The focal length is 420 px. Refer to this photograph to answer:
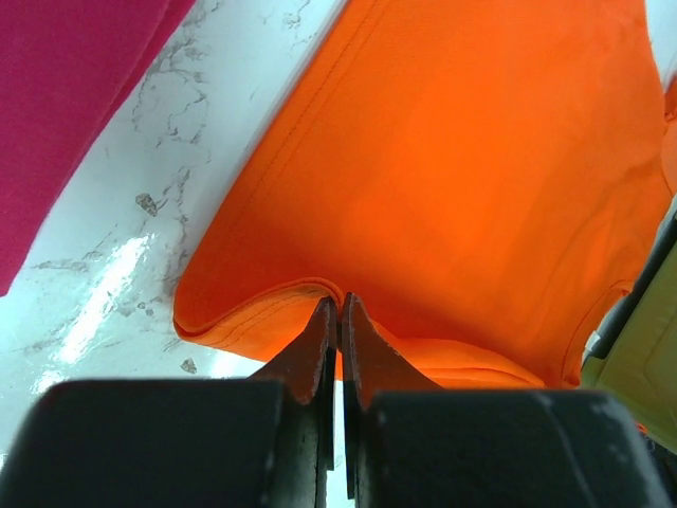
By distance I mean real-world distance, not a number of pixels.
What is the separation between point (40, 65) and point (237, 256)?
0.107 m

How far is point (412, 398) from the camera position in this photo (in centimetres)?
3.3

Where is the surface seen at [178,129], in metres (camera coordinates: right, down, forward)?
(-0.066, -0.050, 0.162)

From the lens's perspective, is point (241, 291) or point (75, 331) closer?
point (75, 331)

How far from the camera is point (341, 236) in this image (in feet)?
0.767

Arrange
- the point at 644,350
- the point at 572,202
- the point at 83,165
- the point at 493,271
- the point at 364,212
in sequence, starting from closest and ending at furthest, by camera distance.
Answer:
1. the point at 83,165
2. the point at 364,212
3. the point at 493,271
4. the point at 572,202
5. the point at 644,350

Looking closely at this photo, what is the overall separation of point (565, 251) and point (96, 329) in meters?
0.403

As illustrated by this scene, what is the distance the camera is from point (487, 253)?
1.085 ft

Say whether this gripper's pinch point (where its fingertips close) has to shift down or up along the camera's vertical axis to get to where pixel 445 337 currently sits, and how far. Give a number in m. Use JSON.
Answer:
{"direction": "down", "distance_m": 0.048}

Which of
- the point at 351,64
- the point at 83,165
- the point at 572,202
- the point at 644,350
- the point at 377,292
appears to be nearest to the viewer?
the point at 83,165

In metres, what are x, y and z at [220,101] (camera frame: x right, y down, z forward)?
(-0.051, -0.063, 0.168)

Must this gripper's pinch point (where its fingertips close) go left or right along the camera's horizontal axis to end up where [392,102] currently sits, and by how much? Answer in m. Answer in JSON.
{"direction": "right", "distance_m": 0.027}

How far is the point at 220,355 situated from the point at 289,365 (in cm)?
14.1

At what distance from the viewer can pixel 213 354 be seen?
0.692 ft

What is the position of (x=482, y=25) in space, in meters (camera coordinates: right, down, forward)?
(0.079, -0.132, 0.235)

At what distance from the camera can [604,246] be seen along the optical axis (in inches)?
18.37

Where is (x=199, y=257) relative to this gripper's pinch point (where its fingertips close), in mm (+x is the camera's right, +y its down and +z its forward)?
(-64, -18, 38)

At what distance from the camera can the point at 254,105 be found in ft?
0.581

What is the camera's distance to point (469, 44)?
234 millimetres

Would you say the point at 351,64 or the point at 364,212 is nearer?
the point at 351,64

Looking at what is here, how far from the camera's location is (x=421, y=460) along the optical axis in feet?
0.098

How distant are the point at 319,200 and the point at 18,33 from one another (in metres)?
0.134

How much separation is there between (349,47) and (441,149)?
90 millimetres

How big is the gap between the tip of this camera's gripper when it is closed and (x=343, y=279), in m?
0.098

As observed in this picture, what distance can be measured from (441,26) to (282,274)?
0.510 feet

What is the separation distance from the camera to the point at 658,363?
54.5 centimetres

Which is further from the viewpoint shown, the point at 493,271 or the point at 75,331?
the point at 493,271
